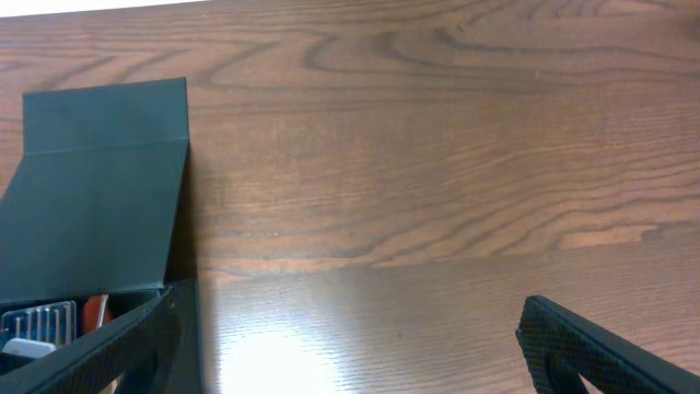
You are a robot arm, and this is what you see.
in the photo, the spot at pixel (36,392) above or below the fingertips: below
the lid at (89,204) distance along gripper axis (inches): 10.8
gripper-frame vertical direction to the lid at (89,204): down
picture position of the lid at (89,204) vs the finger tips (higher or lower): higher
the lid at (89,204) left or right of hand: left
